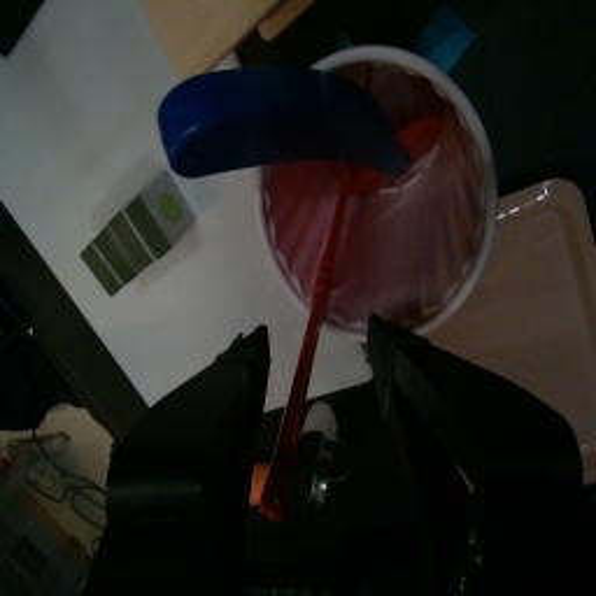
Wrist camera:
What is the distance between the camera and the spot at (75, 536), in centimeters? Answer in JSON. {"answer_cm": 307.6}
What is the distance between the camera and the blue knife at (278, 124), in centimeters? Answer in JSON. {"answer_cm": 13.1}
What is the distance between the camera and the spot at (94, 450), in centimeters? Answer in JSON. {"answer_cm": 244.5}
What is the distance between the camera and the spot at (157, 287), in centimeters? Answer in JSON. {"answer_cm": 36.7}
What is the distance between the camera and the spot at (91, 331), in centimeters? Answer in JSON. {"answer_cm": 42.1}
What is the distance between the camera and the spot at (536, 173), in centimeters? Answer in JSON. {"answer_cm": 23.9}
